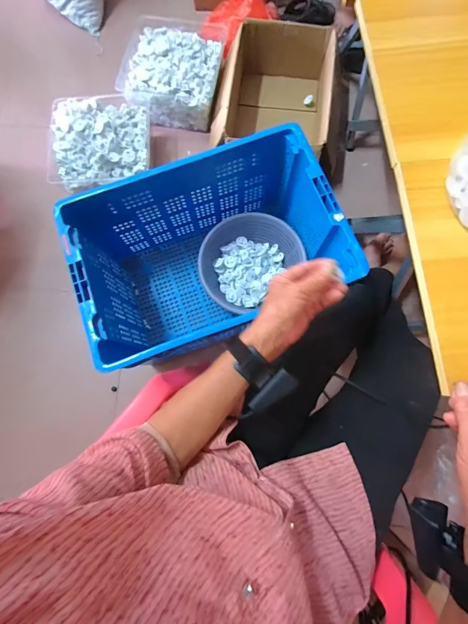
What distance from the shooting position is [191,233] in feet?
3.122

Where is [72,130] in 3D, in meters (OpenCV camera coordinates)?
(-0.473, -0.531, 0.871)

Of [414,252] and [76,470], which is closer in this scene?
[76,470]

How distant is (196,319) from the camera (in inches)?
36.11

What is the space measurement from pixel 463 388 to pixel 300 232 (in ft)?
2.009

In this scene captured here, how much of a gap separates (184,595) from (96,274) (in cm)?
61.3

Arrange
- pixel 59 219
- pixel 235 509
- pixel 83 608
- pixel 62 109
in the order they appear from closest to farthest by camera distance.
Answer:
pixel 83 608
pixel 235 509
pixel 59 219
pixel 62 109

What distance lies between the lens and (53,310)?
118.0 cm

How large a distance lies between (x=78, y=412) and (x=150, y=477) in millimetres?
1463

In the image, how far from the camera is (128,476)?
298mm

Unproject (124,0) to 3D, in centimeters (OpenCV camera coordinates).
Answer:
(-45.0, -128.7, 123.0)

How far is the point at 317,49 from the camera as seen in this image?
3.367 ft

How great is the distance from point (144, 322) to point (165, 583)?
0.725 meters

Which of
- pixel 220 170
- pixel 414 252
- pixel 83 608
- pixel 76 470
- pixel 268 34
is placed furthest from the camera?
pixel 268 34

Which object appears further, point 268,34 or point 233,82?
point 268,34

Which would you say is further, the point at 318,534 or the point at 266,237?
the point at 266,237

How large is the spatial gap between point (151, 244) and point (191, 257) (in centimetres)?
12.7

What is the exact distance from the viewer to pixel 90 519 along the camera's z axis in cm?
21.8

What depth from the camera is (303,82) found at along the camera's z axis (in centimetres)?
110.0

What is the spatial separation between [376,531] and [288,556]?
17.6cm

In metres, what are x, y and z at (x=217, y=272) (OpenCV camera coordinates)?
(-0.051, -0.120, 0.902)

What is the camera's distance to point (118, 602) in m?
0.203

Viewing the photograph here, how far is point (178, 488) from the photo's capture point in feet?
0.989
